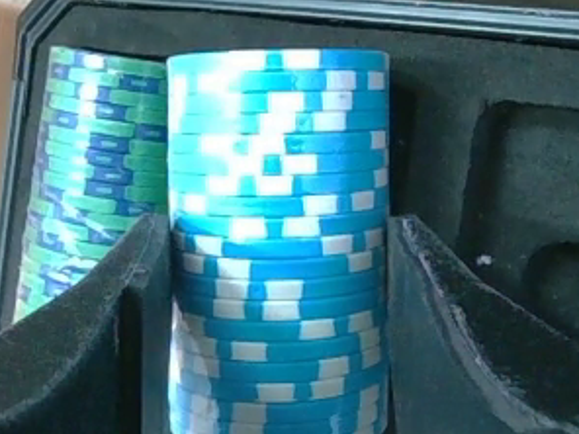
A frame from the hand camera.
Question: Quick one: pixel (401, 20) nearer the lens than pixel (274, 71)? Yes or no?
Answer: no

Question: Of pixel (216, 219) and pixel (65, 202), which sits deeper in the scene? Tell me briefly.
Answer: Pixel (65, 202), by depth.

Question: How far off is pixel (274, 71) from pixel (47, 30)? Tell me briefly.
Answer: Roughly 95 millimeters.

